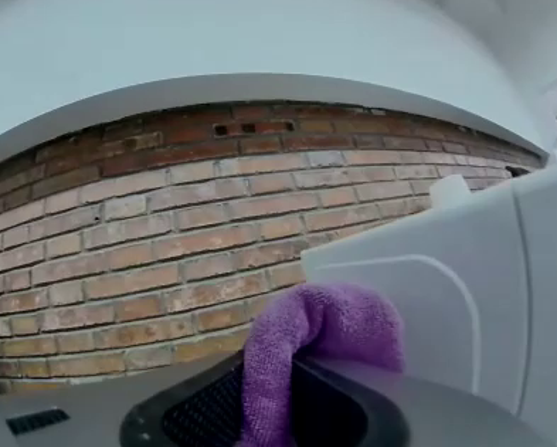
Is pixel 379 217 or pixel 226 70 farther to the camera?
pixel 379 217

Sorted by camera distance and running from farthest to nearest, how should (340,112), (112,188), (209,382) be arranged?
(340,112) → (112,188) → (209,382)

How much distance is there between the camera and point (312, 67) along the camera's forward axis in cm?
50.6

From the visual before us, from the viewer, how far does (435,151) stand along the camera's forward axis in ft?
2.527

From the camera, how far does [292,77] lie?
0.494 metres

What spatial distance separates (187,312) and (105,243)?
0.260 m

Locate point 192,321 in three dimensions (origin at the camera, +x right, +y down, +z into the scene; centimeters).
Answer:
(-19.3, 21.6, 42.3)

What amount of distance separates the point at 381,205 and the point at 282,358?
2.074 ft

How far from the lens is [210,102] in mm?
523

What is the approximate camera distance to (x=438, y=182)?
0.576m

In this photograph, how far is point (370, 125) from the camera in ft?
2.284

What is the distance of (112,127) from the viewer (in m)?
0.486

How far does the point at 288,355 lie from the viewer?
0.285 ft

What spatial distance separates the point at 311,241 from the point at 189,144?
408mm

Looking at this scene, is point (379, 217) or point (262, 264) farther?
point (379, 217)

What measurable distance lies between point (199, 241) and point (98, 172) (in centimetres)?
33.7

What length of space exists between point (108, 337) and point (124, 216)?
11.35 inches

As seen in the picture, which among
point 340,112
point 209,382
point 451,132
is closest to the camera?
point 209,382

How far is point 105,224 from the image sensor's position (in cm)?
42.8

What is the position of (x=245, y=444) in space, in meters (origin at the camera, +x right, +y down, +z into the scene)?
(-0.014, 0.104, 0.070)

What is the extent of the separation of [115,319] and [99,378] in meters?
0.157

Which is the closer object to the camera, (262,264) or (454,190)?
(262,264)

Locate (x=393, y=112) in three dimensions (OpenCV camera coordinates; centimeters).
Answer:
(44.9, -43.9, 75.1)
